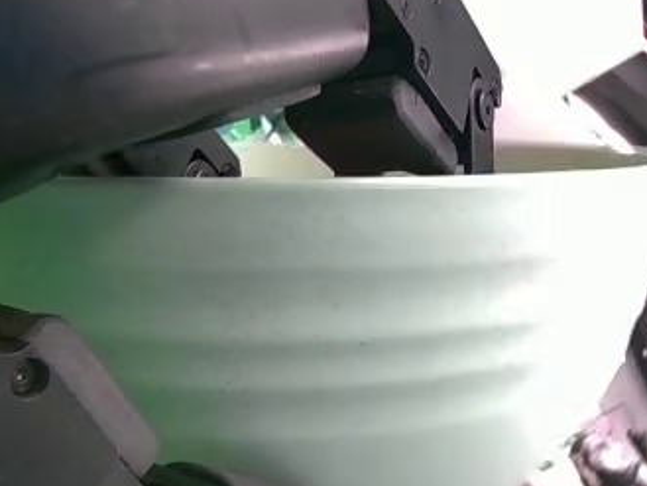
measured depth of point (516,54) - 157 centimetres
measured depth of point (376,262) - 12 centimetres
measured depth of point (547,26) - 223 centimetres
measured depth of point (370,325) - 12 centimetres
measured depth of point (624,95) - 536 centimetres
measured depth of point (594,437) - 228 centimetres
